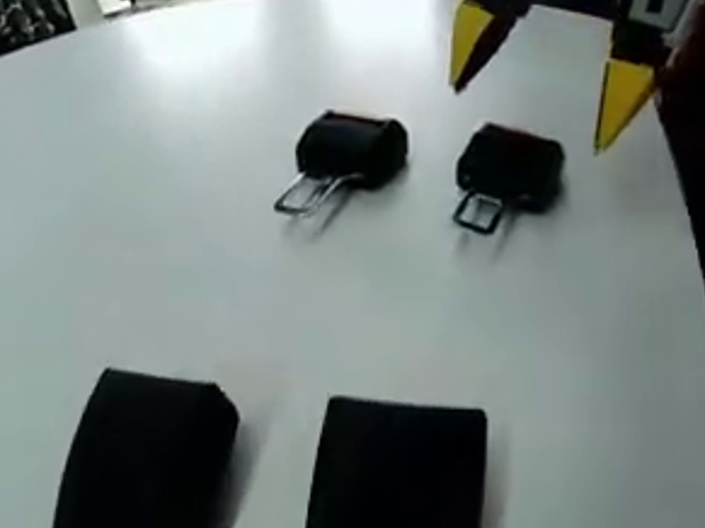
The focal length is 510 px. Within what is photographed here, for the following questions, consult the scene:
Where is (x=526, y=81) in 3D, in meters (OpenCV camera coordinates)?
(0.131, -0.148, 0.367)

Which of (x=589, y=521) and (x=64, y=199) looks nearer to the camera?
(x=589, y=521)

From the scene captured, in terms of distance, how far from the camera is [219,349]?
8.04 inches

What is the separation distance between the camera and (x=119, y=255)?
25.4 cm

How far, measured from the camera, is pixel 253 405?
18.5 centimetres

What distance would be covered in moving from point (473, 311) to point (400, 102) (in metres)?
0.19

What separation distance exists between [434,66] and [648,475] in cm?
33.3

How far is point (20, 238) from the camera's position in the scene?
282 mm

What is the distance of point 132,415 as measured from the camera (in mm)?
151

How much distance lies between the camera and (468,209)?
25.5 cm

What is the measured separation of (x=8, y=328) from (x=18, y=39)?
9.381ft

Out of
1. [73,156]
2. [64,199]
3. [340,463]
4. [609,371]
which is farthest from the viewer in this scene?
[73,156]

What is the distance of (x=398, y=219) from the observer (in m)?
0.25

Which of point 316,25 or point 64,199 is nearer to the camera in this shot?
point 64,199

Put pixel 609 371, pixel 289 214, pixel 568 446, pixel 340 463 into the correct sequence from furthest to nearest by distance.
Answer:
pixel 289 214
pixel 609 371
pixel 568 446
pixel 340 463

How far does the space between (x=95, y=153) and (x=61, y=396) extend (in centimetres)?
21.2

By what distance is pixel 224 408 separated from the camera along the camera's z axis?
163mm

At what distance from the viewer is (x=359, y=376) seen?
7.49 inches

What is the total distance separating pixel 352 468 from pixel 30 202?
0.31 metres

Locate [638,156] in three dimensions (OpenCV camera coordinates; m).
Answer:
(0.182, -0.080, 0.294)

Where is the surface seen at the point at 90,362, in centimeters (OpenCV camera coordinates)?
(-11.7, 3.9, 20.6)

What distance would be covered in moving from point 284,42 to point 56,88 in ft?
0.83

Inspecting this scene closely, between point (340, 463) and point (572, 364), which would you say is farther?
point (572, 364)
